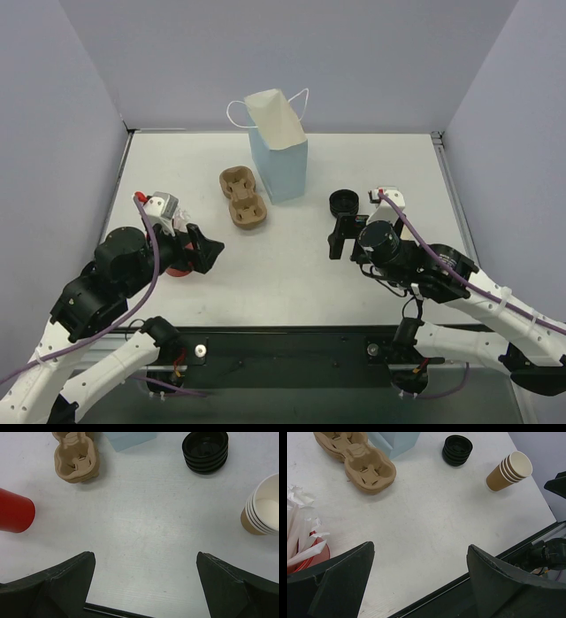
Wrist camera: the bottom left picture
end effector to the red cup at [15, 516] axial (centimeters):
22.6
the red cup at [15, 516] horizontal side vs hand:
left
